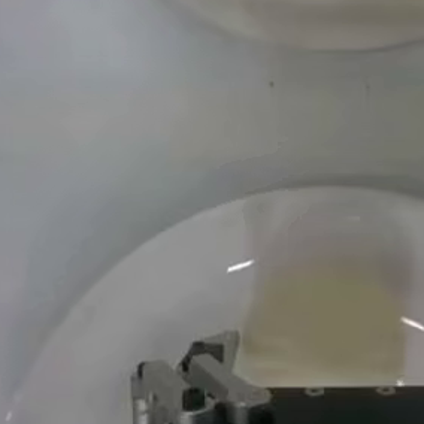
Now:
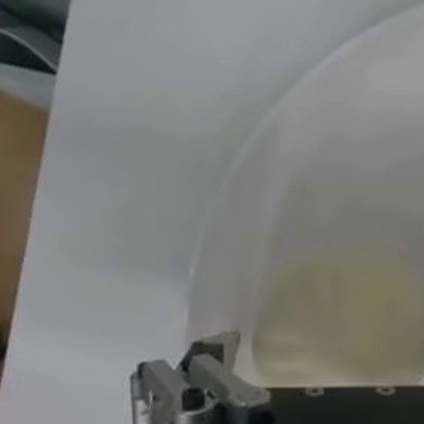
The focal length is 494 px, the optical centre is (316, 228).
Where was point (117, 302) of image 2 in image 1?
out of view
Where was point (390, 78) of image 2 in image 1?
[149, 288]
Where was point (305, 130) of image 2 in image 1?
[82, 350]
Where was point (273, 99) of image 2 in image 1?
[55, 317]
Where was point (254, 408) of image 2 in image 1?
on the gripper
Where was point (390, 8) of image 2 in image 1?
[146, 216]
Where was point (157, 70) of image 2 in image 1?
out of view
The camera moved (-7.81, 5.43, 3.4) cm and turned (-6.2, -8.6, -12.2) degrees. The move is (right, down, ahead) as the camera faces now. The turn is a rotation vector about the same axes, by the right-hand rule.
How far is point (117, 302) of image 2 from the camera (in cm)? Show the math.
Match in image 1: out of view, so can't triangulate
Estimated depth ≈ 24.8 cm
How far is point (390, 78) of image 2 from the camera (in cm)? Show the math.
Match in image 1: (149, 288)
Lens distortion: small
Without the rotation = (149, 288) rotated by (6.2, 8.6, 12.2) degrees = (225, 206)
Parallax in x = 225 - 390 = -165 px
Pixels from centre = 225 - 316 = -91 px
Depth = (focal length × move right - pixels from centre × move ahead) / parallax = (494 × (-7.81) - (-91) × 3.4) / (-165) = (-3858.14 - (-309.4)) / (-165) = -3548.74 / (-165) = 21.5 cm
